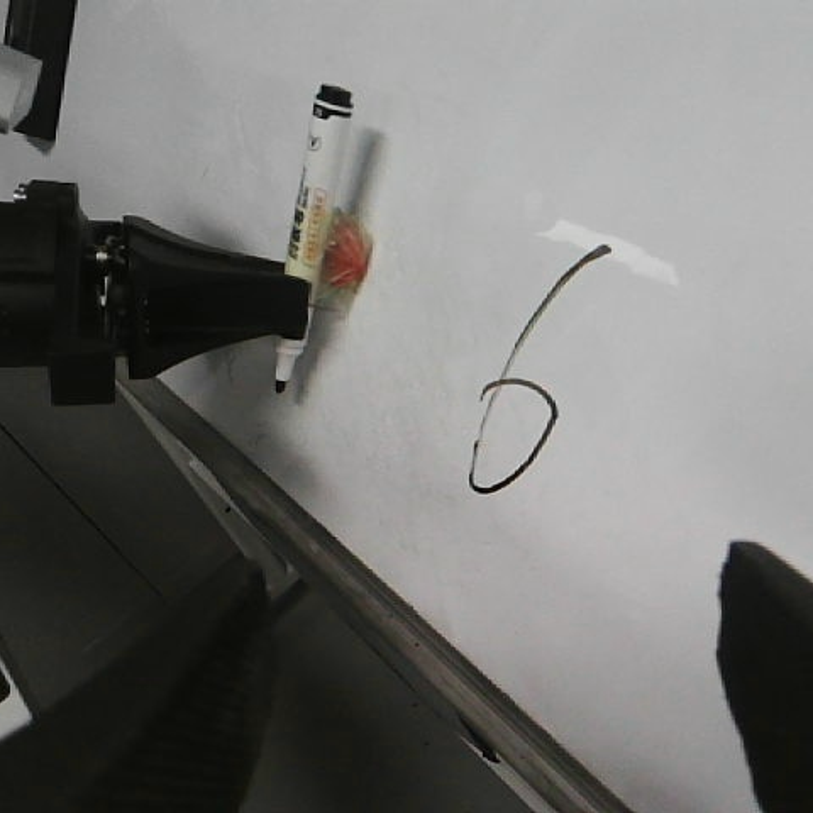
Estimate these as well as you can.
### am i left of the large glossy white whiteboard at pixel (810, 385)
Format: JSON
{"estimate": true}

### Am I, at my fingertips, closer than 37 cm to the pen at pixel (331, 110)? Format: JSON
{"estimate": true}

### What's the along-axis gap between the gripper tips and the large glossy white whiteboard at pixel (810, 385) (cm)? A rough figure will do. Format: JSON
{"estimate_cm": 12}

